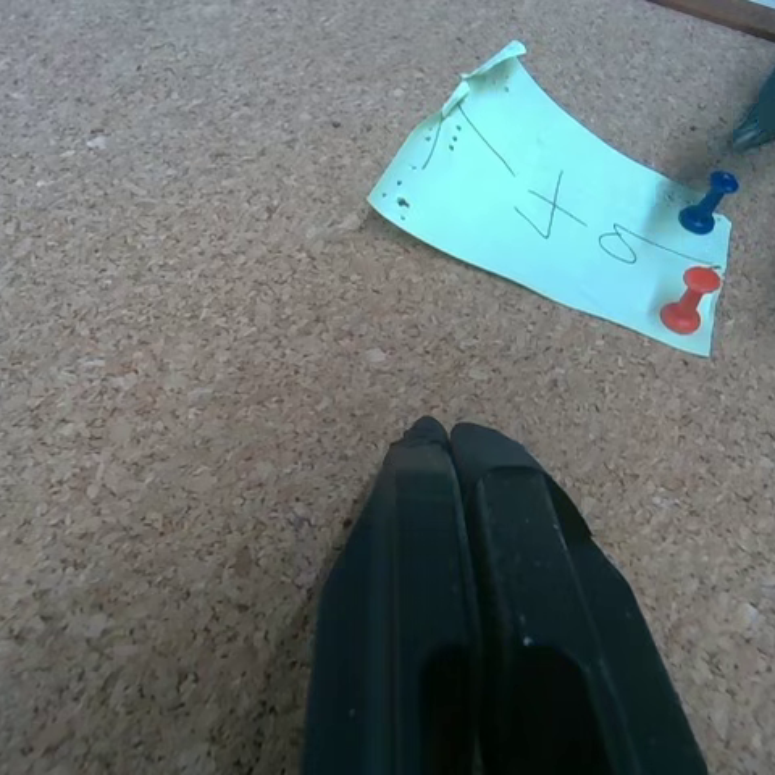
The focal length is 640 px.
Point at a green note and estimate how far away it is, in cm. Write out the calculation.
Position in the image: (552, 202)
Opposite edges: (431, 116), (716, 315)
Size in the image = sqrt((716 - 431)**2 + (315 - 116)**2) = 348 px
Real size ~ 7.4 cm
Distance = focal length * real size / size in the image = 640 * 7.4 / 348 = 13.6 cm
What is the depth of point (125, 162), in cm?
14.0
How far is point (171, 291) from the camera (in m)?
0.121
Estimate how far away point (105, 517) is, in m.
0.095
